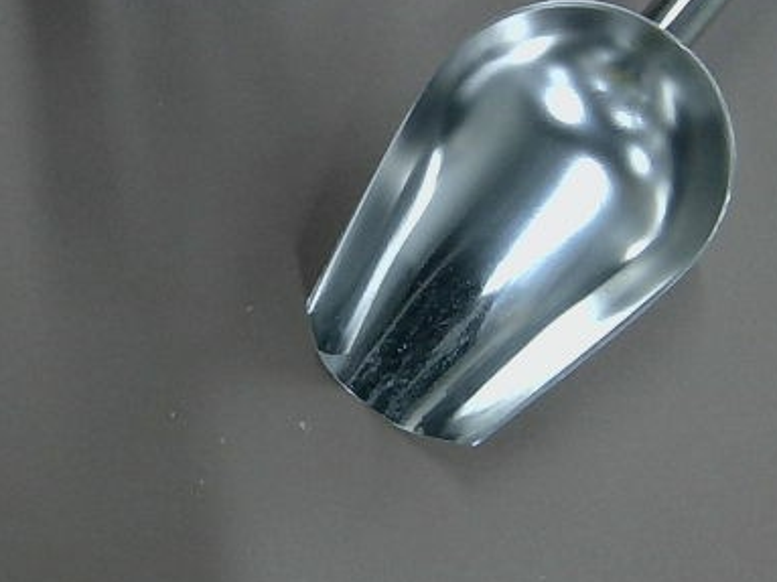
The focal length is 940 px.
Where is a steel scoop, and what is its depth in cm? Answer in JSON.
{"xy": [530, 230], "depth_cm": 30.2}
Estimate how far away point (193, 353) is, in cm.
32.0
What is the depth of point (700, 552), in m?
0.311
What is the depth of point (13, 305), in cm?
32.2
